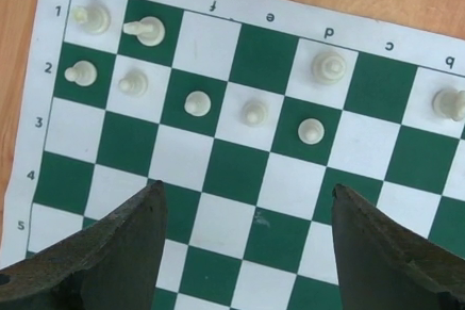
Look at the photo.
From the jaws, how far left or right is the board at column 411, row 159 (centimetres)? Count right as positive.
10.0
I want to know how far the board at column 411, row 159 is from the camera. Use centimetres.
28.8
